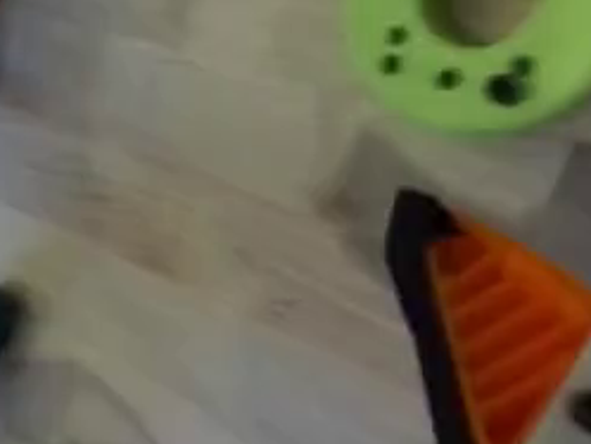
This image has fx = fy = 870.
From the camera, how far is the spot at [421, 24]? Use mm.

Looks like 267 millimetres.

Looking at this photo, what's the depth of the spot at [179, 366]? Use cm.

It's about 36.0 centimetres away.

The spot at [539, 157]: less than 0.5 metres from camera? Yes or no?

Yes.

